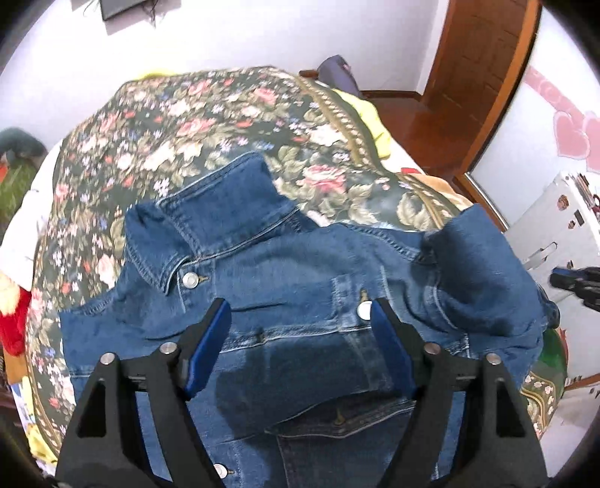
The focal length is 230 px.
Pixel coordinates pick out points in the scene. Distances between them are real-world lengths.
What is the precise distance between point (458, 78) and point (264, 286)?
7.024 feet

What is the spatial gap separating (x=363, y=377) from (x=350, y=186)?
0.201m

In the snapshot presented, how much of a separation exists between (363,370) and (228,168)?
0.224m

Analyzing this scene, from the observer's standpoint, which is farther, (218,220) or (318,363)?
(218,220)

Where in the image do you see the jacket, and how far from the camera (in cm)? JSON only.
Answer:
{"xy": [300, 270], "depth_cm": 21.8}

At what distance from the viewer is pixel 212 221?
22.1 centimetres

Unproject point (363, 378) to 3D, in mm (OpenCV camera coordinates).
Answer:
(50, 109, 156)

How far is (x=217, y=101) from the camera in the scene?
0.358m

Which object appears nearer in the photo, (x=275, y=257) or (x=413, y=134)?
(x=275, y=257)

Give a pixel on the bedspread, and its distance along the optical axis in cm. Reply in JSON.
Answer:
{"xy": [209, 124], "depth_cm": 31.0}

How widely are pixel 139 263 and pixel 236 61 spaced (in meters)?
1.352

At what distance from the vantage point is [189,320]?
20.4 centimetres

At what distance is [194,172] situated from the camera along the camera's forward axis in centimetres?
25.2

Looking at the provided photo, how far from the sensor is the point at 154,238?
218 millimetres

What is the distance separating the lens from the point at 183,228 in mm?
221

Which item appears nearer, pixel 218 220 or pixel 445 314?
pixel 445 314

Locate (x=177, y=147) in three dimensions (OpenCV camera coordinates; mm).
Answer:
(-167, -129, 264)

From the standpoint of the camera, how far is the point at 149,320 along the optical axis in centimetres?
21.9

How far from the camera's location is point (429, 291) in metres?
0.189
